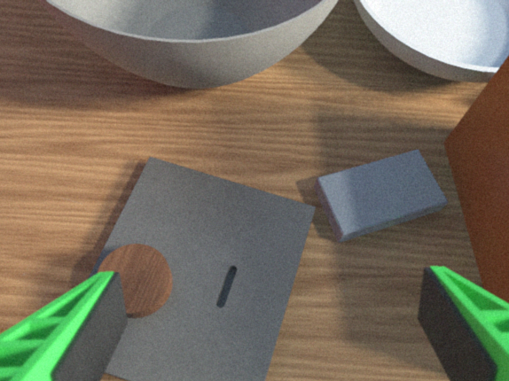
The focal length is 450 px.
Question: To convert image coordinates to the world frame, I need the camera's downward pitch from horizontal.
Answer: 62 deg

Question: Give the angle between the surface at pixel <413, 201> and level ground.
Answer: 0 deg

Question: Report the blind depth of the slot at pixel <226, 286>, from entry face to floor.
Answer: 0.6 centimeters

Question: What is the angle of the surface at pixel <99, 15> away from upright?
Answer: 37 deg

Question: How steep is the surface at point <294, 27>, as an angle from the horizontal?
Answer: 81 deg

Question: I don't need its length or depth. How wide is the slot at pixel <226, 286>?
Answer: 0.5 centimeters

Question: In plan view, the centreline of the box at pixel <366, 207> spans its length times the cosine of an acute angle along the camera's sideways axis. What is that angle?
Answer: 19 deg

